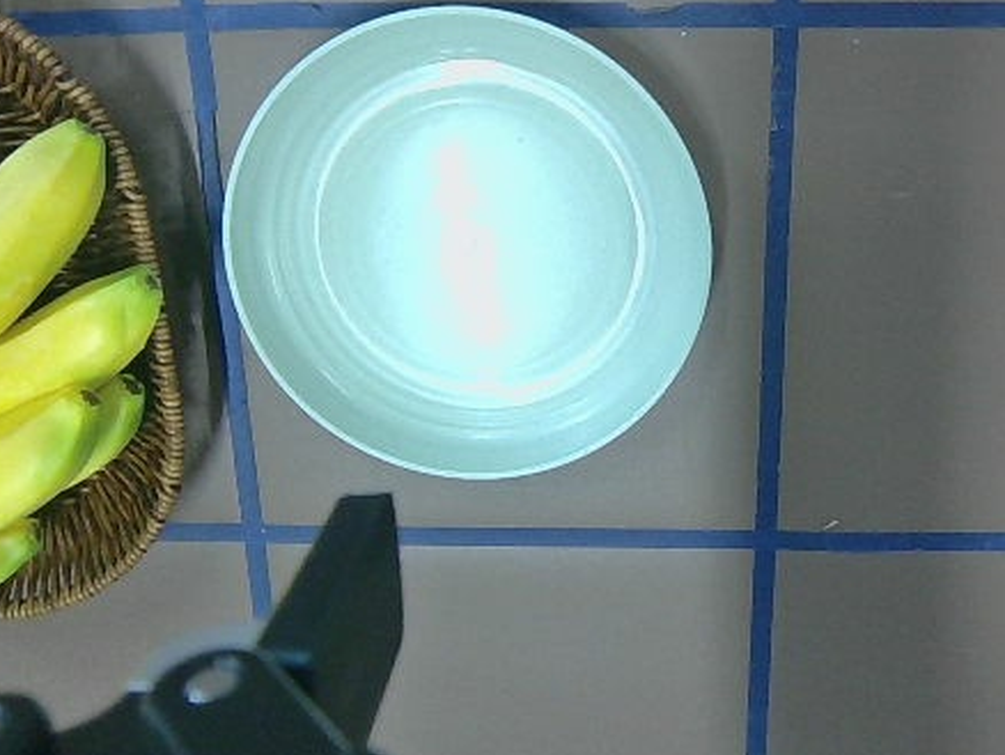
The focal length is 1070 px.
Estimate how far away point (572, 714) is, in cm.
52.5
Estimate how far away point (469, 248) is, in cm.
44.8
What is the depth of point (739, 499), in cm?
48.7
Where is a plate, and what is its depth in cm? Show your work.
Pixel: (469, 223)
Edge pixels: (223, 242), (710, 242)
Apparent size = 710 - 223 = 487 px
Physical size ≈ 19.5 cm
Distance from the camera = focal length × physical size / apparent size = 1070 × 19.5 / 487 = 42.8 cm
